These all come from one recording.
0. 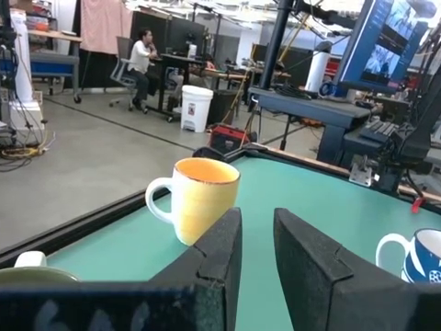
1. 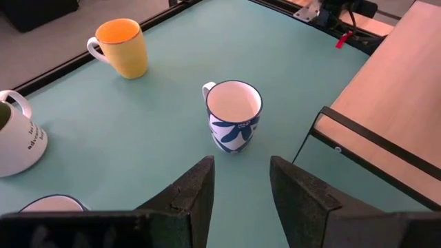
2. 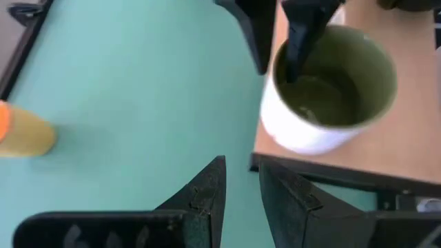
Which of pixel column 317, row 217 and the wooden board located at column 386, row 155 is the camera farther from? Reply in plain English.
Between pixel column 317, row 217 and the wooden board located at column 386, row 155, the one lying at greater depth is the wooden board located at column 386, row 155.
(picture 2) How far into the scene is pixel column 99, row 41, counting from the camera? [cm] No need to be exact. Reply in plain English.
Pixel column 99, row 41 appears at a camera distance of 49 centimeters.
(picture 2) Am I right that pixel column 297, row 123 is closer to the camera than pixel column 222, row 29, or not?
yes
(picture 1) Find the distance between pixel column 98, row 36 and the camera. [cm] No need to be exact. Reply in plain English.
Looking through the camera, pixel column 98, row 36 is about 43 centimeters away.
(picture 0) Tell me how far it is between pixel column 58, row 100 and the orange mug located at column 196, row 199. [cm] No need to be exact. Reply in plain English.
The actual distance between pixel column 58, row 100 and the orange mug located at column 196, row 199 is close to 566 centimeters.
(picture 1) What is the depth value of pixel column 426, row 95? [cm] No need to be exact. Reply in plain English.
From the lens, pixel column 426, row 95 is about 28 centimeters away.
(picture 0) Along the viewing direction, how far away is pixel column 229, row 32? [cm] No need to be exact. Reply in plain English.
The z-distance from the camera to pixel column 229, row 32 is 526 centimeters.
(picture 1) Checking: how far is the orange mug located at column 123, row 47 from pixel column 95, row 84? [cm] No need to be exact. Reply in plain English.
In the real scene, the orange mug located at column 123, row 47 and pixel column 95, row 84 are separated by 13 centimeters, point to point.
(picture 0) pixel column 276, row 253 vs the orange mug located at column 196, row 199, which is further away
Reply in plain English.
Of pixel column 276, row 253 and the orange mug located at column 196, row 199, the camera is farther from the orange mug located at column 196, row 199.
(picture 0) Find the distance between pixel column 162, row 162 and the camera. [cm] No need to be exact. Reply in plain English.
Pixel column 162, row 162 has a depth from the camera of 320 centimeters.
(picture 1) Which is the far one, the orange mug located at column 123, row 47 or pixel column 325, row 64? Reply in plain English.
Of the orange mug located at column 123, row 47 and pixel column 325, row 64, the camera is farther from pixel column 325, row 64.
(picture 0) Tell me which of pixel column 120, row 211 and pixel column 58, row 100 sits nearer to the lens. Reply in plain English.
For pixel column 120, row 211 versus pixel column 58, row 100, closer to the camera is pixel column 120, row 211.
